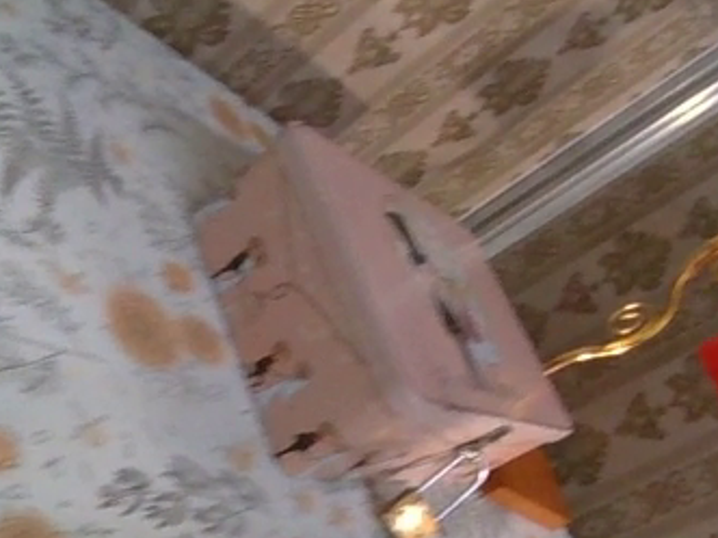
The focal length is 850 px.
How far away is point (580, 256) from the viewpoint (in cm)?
87.0

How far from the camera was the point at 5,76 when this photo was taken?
0.420 metres

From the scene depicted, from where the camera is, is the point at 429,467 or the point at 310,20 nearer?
the point at 429,467

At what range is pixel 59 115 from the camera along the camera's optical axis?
1.450 feet

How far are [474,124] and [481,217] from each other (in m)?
0.135

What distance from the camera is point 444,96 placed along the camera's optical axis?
768 mm

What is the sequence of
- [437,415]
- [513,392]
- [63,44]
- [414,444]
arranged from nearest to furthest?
[437,415] < [414,444] < [63,44] < [513,392]

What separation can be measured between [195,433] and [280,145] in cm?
16.8

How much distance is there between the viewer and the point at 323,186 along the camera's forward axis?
0.447m

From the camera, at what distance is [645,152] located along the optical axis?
86.1 centimetres

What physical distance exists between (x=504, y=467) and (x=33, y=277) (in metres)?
0.409

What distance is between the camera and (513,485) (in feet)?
2.079

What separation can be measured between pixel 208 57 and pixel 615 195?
0.443 meters

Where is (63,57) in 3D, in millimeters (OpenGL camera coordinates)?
(-168, 120, -481)

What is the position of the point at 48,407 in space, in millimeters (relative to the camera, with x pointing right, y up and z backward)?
(-120, -54, -317)

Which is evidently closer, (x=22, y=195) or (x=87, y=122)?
(x=22, y=195)

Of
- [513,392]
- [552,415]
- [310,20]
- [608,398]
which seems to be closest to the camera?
[513,392]

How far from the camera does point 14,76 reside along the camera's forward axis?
0.427m

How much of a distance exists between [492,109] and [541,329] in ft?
0.748

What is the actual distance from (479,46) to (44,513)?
56.4cm

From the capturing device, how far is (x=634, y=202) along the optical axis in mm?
857

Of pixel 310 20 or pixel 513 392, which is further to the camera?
pixel 310 20

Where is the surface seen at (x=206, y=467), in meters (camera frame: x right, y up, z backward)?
(-0.070, -0.091, -0.376)
